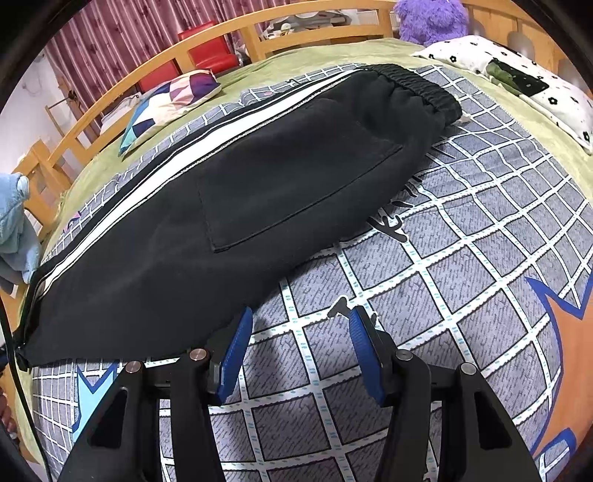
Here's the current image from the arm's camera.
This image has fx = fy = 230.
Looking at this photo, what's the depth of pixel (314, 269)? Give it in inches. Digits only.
5.9
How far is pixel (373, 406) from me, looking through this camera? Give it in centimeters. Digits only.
9.4
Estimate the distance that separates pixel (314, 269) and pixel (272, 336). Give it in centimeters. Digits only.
5.0
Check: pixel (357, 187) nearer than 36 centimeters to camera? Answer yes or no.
yes
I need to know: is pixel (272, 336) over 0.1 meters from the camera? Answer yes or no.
yes
